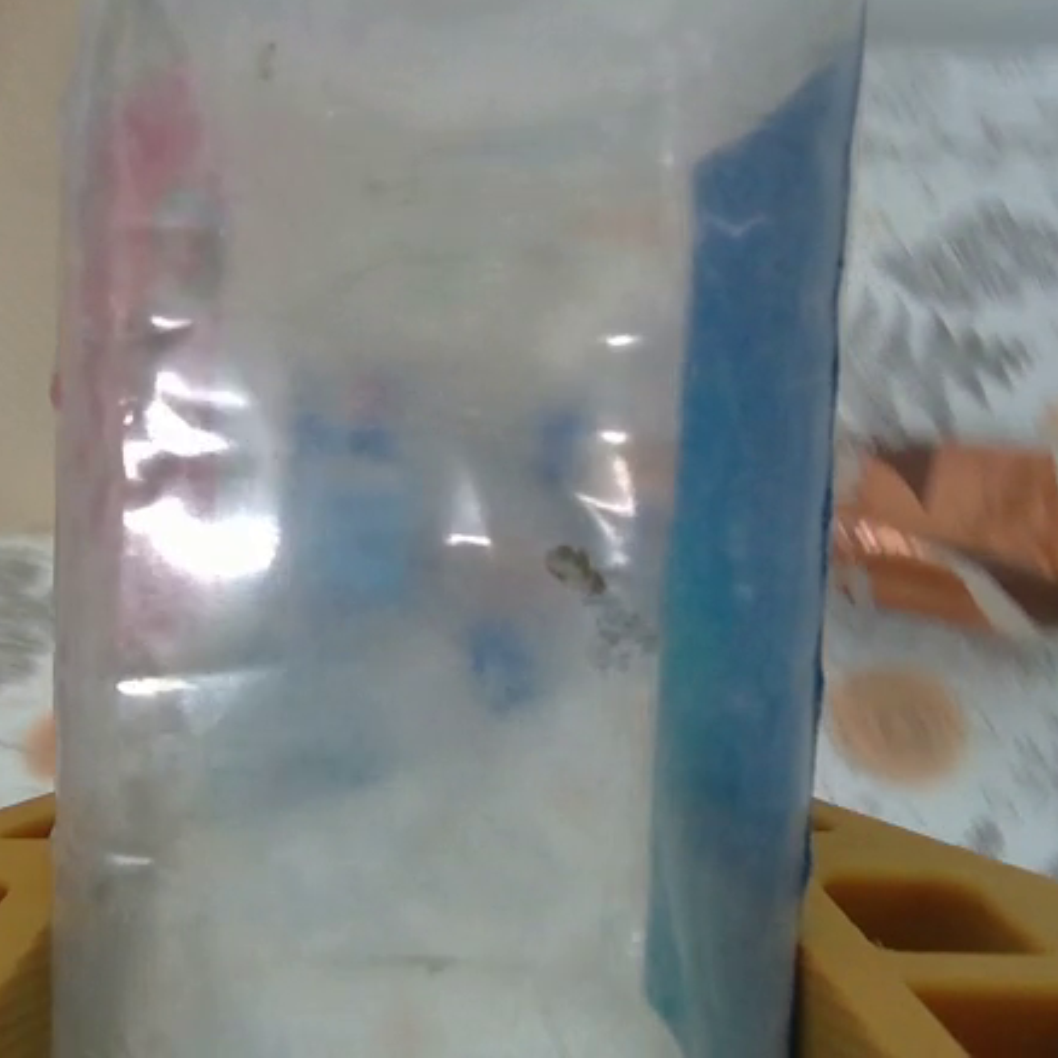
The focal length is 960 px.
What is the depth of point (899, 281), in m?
0.399
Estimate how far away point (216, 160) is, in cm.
6.4
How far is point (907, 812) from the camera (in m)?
0.299
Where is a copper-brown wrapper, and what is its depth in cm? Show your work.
Pixel: (952, 532)
Edges: (944, 620), (979, 445)
Size in the image = √((979 − 944)² + (620 − 445)²) = 178 px
Physical size ≈ 5.5 cm
Depth = focal length × physical size / size in the image = 960 × 5.5 / 178 = 29.7 cm
